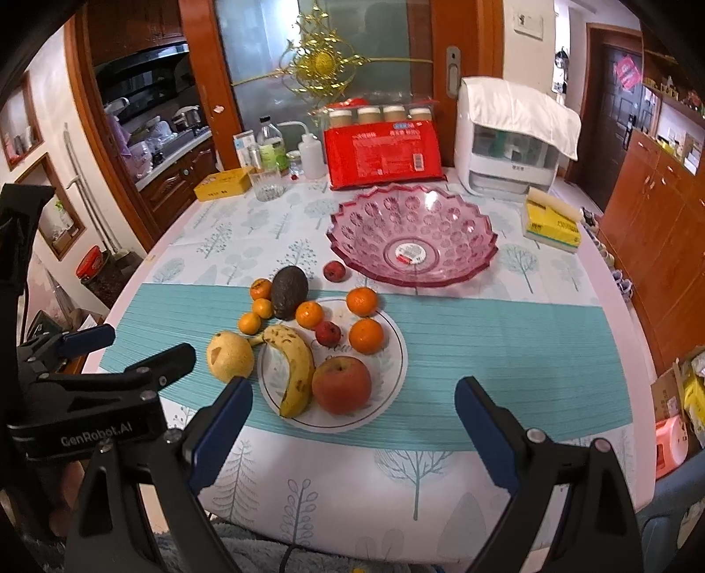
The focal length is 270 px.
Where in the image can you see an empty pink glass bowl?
(412, 234)

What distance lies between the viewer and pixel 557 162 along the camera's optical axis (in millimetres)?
444

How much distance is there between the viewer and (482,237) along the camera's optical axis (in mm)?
404

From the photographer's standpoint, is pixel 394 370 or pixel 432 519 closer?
pixel 432 519

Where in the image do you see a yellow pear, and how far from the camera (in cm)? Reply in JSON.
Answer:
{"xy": [228, 355], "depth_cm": 30.6}

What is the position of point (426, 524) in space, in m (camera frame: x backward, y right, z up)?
(-0.213, 0.080, -0.243)

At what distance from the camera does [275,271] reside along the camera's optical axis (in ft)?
1.545

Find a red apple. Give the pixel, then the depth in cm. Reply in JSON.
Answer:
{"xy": [341, 384], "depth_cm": 27.7}

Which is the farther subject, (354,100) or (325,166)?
(325,166)

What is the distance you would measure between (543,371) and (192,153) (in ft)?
6.841

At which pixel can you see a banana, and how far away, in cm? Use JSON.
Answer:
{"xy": [294, 366], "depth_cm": 32.1}

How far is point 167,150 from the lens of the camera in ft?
3.957

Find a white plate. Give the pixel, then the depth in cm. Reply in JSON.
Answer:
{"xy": [396, 353], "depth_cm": 35.3}

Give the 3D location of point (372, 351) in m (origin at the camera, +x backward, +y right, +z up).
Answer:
(-0.356, 0.025, -0.065)

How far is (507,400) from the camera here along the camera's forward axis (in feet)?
0.953

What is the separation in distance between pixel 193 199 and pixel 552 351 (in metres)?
1.995

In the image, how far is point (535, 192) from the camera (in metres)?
0.434

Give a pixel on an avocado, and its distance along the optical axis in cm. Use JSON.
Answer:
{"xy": [288, 291], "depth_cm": 37.8}

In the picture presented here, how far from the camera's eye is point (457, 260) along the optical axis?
42.4cm

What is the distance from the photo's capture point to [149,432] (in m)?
0.079

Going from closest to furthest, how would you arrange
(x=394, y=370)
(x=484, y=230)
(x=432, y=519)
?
(x=432, y=519), (x=394, y=370), (x=484, y=230)

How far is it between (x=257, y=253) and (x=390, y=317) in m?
0.298

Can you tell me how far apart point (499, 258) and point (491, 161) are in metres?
0.241
